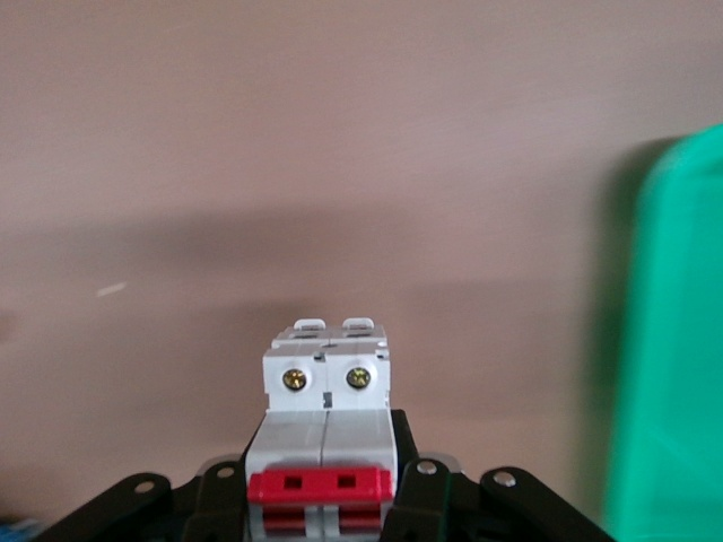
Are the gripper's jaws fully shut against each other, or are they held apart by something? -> The jaws are held partly open by the object between them.
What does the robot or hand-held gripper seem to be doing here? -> It seems to be picking up or moving a white circuit breaker with a red switch.
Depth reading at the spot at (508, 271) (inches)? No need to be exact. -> 9
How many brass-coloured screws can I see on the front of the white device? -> There are two brass-coloured screws.
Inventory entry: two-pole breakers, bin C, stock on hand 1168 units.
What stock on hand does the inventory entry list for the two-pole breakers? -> The entry lists 1168 units on hand.
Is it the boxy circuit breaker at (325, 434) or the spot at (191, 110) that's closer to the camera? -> boxy circuit breaker at (325, 434)
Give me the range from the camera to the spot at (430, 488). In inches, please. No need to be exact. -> 4
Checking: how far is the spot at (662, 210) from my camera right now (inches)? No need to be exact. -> 8
